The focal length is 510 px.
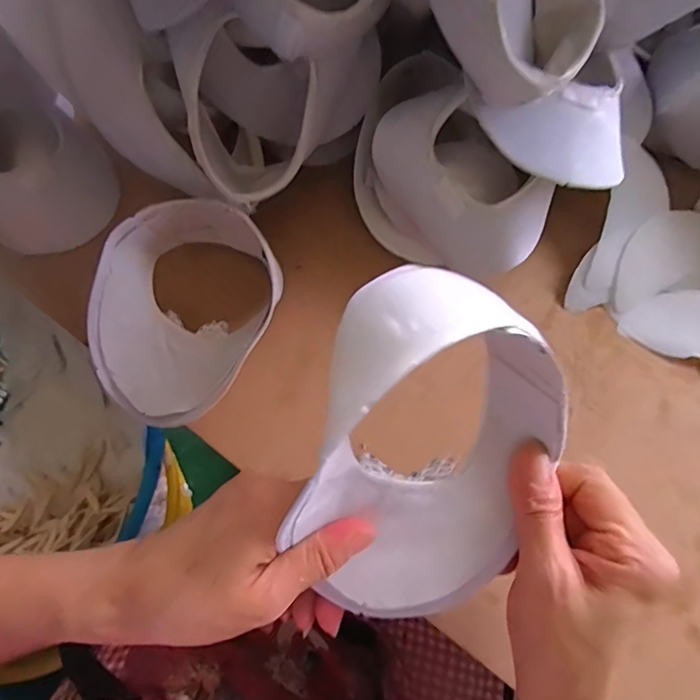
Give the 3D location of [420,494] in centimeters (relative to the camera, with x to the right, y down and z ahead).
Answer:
(3.3, 6.8, 23.7)

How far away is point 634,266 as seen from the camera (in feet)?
1.204

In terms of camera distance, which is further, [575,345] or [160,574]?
[575,345]

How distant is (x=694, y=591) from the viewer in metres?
0.297

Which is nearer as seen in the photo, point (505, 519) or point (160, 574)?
point (160, 574)

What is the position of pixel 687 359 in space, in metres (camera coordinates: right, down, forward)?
(0.234, 0.006, 0.349)

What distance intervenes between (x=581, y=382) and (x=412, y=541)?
0.181 metres

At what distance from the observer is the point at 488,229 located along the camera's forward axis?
1.091 feet

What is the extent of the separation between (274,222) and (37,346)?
0.741m

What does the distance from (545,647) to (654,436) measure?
181 millimetres

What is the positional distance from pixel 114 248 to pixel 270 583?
9.57 inches

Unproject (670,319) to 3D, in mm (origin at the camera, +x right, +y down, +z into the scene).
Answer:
(229, -22, 360)

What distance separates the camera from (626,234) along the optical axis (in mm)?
366

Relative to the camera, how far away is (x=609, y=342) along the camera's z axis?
359mm

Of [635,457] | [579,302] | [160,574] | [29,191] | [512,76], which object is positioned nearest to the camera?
[160,574]

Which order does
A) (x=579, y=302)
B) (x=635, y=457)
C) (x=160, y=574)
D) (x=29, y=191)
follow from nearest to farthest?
(x=160, y=574) → (x=635, y=457) → (x=579, y=302) → (x=29, y=191)

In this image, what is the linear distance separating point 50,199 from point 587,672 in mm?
488

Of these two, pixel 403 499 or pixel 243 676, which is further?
pixel 243 676

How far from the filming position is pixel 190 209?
14.18 inches

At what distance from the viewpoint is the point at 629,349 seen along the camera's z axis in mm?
357

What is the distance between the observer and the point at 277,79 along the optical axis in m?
0.362

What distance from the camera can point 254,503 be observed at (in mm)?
211

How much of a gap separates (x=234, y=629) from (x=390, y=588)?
0.072m
